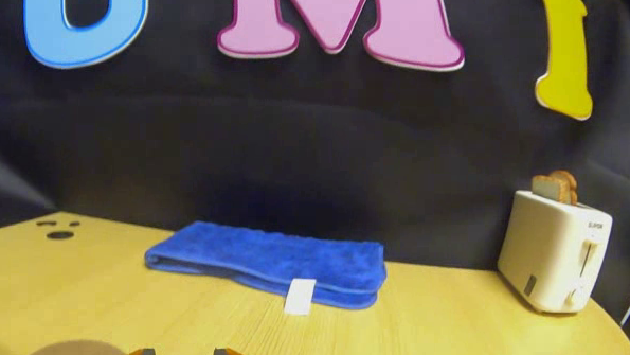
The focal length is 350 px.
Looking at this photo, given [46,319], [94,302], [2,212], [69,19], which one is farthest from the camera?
[2,212]

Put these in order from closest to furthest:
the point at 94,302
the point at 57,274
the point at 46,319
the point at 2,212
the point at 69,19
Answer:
the point at 46,319
the point at 94,302
the point at 57,274
the point at 69,19
the point at 2,212

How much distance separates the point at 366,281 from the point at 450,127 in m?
0.290

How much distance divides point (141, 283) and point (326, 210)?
32.2 centimetres

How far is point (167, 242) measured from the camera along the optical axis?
0.512 meters

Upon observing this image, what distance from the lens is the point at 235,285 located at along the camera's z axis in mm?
434

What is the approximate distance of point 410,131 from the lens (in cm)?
51.9

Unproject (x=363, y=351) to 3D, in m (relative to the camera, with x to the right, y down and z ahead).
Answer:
(0.067, 0.197, 0.315)

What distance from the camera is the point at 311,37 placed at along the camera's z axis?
1.590 ft

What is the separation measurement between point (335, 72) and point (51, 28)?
54.8 cm

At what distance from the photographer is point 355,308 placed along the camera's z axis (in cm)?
40.8

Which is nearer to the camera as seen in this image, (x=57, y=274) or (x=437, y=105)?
(x=57, y=274)

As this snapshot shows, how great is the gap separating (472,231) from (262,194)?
0.386 m

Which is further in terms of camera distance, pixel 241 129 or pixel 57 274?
pixel 241 129

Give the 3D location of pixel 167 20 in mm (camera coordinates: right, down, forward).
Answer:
(-217, -307, 479)

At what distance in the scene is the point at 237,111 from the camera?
20.74 inches

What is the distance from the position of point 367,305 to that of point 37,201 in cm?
72.9

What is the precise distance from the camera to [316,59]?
0.495m

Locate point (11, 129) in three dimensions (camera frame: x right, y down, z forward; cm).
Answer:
(-66.9, -15.0, 54.0)

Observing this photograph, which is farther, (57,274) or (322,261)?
(322,261)

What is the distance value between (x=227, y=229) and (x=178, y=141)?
199 millimetres

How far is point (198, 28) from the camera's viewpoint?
485mm

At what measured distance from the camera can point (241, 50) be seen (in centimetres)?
49.3
